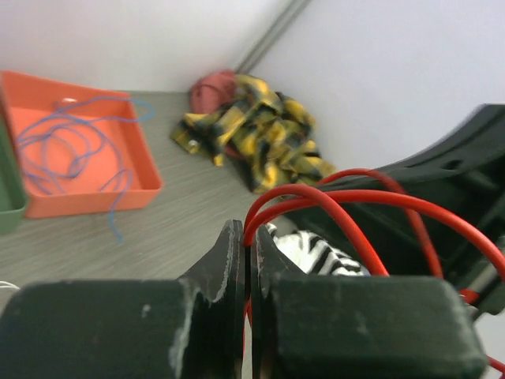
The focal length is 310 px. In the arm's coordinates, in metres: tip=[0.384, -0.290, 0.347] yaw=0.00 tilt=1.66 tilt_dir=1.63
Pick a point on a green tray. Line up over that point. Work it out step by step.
Green tray: at (13, 197)
Spot straight below the gripper: below the picture
Error right in the picture ≈ -0.139 m
Error up in the picture ≈ 0.177 m
Picture right, in the arm's axes = (cos(yaw), sin(yaw)) = (cos(0.00), sin(0.00)) = (1.000, 0.000)
Picture up, in the arm's axes = (-sin(yaw), cos(yaw)) = (0.000, 1.000)
Move = error right × picture right + error up × picture up = -0.139 × (1.000, 0.000) + 0.177 × (0.000, 1.000) = (-0.139, 0.177) m
New position = tip + move = (0.384, -0.290) + (-0.139, 0.177) = (0.245, -0.113) m
Length of the move = √((-0.139)² + 0.177²) = 0.225 m
Lined up before the move (within 0.02 m)? 0.225 ≥ 0.02, so no
